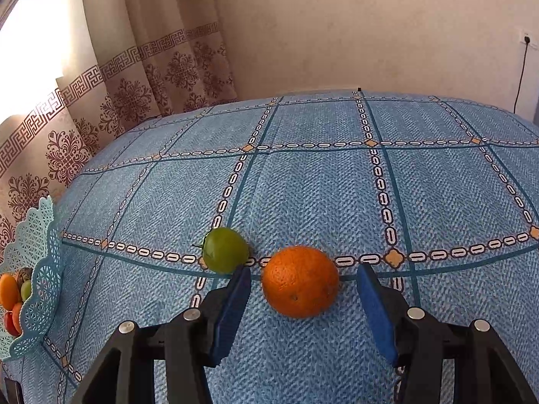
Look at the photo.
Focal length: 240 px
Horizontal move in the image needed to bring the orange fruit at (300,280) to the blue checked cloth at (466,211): right.
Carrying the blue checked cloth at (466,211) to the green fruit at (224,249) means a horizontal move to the left in the frame.
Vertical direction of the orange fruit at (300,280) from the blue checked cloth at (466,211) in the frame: down
